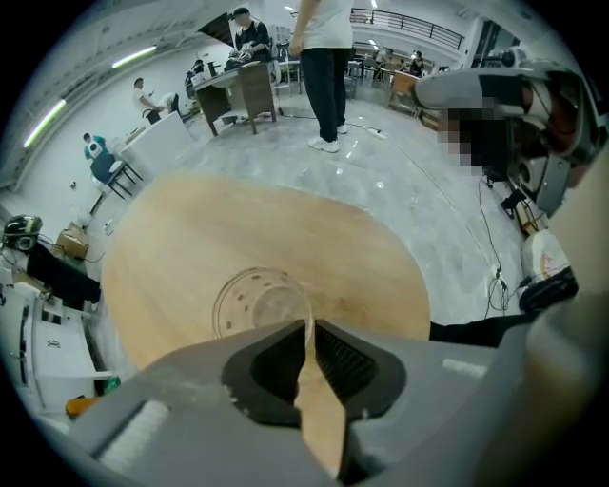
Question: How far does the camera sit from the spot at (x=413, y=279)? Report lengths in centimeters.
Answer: About 20 centimeters.

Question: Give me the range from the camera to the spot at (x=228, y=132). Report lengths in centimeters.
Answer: Roughly 146 centimeters.

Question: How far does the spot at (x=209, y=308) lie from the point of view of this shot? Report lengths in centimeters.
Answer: 18 centimeters or so.

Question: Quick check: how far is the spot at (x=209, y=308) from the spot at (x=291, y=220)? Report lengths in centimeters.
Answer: 20 centimeters or so.

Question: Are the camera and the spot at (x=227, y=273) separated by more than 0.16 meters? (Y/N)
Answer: Y

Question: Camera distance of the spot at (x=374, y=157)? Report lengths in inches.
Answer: About 42 inches from the camera.

